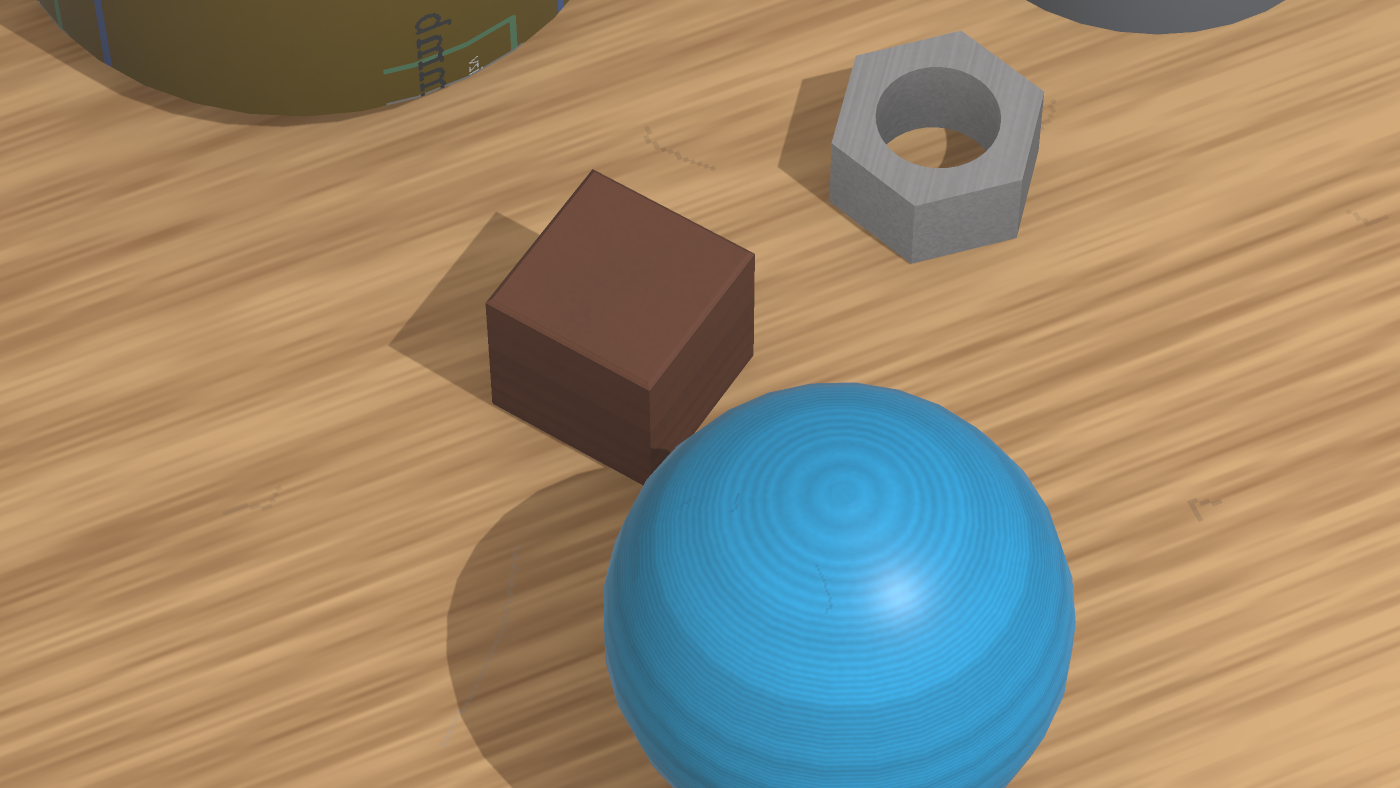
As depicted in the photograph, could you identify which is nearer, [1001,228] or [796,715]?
[796,715]

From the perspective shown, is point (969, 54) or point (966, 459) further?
point (969, 54)

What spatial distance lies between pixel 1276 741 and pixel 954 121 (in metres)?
0.102

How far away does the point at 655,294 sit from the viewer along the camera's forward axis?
2.009ft

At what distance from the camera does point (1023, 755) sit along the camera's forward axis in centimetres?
57.3

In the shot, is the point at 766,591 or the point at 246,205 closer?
the point at 766,591

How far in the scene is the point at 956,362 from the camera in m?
0.636

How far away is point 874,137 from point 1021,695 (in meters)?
0.103

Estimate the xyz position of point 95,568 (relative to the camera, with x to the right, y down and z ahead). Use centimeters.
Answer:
(-7.7, 2.2, 61.9)

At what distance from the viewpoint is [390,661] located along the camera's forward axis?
24.09 inches

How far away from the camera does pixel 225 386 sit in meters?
0.634

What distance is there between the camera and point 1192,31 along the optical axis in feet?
2.184

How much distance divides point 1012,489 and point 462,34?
0.118 meters

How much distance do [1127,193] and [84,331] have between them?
140 mm

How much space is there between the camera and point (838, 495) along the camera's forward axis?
55.8 cm

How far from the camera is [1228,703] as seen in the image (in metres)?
0.608

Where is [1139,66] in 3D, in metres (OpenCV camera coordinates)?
(0.060, -0.045, 0.663)

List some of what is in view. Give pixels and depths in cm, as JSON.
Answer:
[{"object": "ball", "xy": [838, 600], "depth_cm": 55.4}]
